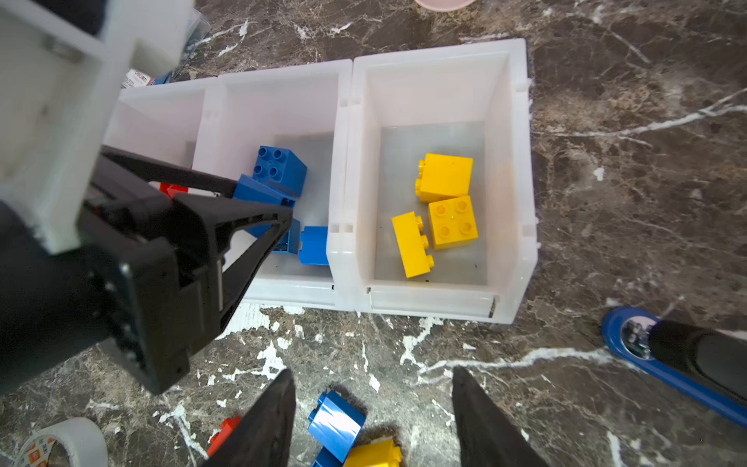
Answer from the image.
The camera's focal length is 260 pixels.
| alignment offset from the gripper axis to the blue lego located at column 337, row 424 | 27 mm left, then 144 mm down. |
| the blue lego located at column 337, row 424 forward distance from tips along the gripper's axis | 67 mm. |
